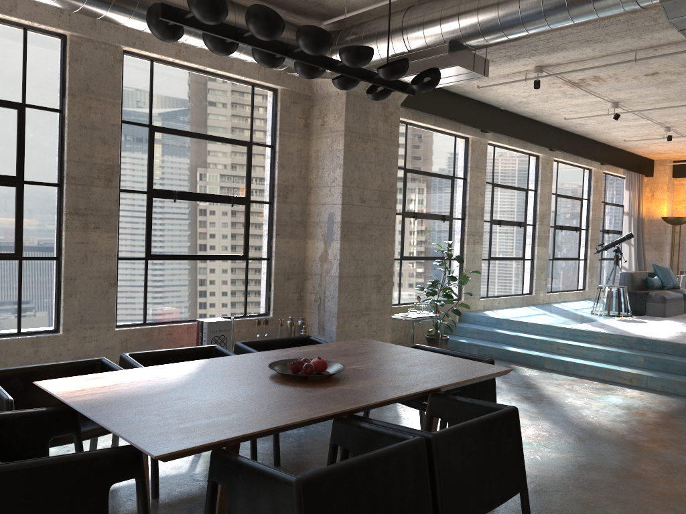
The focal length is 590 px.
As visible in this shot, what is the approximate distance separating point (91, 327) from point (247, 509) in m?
3.62

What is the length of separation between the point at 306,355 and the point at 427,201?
201 inches

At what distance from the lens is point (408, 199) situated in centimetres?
828

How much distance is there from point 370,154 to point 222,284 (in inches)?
87.0

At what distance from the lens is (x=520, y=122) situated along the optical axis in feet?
31.9

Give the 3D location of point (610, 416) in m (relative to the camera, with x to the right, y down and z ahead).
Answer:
(2.44, 1.46, 5.42)

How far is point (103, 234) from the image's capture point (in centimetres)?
526

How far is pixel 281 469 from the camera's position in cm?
390

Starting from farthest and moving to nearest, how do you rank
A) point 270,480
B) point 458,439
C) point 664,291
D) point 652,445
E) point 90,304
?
1. point 664,291
2. point 90,304
3. point 652,445
4. point 458,439
5. point 270,480

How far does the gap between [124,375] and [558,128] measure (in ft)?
31.1

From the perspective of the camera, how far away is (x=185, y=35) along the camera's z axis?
506 centimetres

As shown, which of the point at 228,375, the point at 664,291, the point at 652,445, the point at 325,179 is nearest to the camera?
the point at 228,375

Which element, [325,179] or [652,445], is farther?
[325,179]

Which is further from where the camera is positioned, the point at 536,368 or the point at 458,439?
the point at 536,368

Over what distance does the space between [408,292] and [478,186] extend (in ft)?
7.34

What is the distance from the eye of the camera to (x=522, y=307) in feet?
33.4

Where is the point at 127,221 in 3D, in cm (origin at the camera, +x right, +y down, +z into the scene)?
(-199, -33, 549)

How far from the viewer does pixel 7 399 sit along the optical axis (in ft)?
9.44

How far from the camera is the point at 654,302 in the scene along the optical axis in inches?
376

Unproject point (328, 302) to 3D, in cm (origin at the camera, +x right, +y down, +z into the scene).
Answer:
(-16, 51, 663)

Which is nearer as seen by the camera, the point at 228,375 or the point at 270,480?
the point at 270,480

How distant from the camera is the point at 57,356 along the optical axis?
5044 millimetres

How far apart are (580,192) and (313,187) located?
736cm
